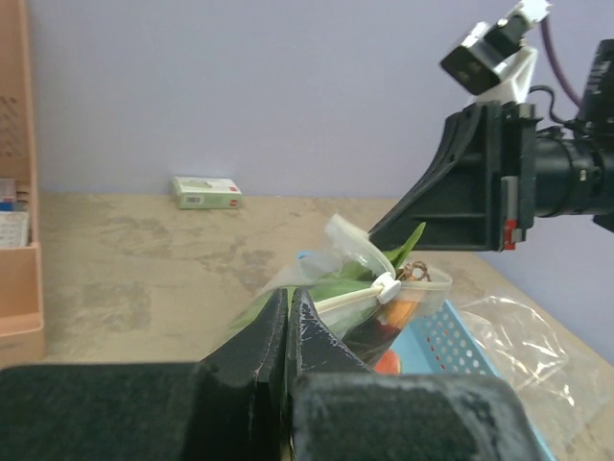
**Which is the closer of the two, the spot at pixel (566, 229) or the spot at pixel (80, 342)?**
The spot at pixel (80, 342).

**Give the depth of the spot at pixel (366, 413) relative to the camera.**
3.0 centimeters.

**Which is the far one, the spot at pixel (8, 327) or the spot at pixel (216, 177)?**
The spot at pixel (216, 177).

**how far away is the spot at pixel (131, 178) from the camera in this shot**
62.0 centimeters.

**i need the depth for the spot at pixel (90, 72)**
51.2 centimeters.

